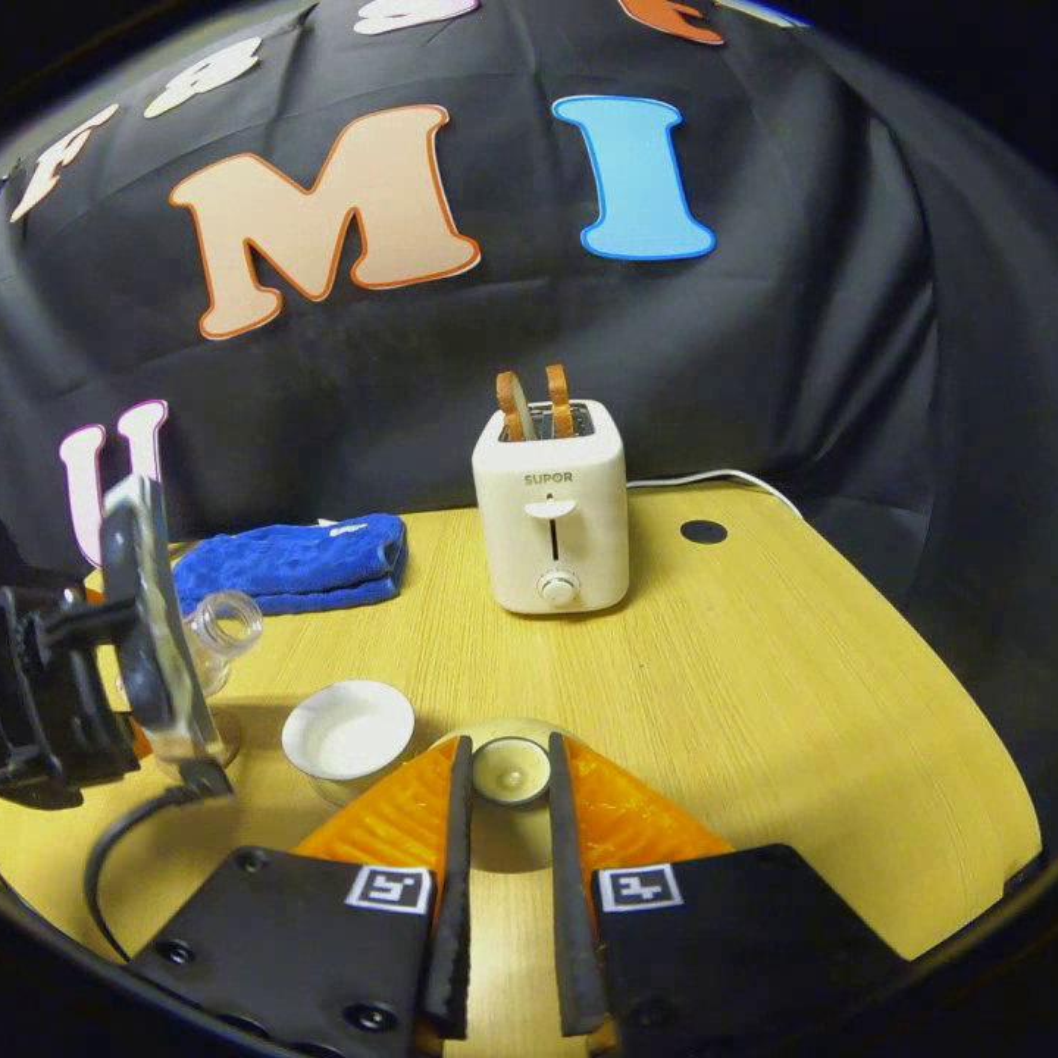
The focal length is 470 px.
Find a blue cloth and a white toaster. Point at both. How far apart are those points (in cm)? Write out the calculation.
Blue cloth: at (304, 567), depth ≈ 51.1 cm
White toaster: at (551, 479), depth ≈ 34.9 cm
Offset in the image plane ≈ 28.4 cm
Depth offset = 51.1 − 34.9 = 16.2 cm
Distance = √(offset in the image plane² + depth offset²) = √(28.4² + 16.2²) = 32.7 cm
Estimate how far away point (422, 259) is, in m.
0.478
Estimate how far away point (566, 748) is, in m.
0.131
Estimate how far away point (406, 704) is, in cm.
27.8
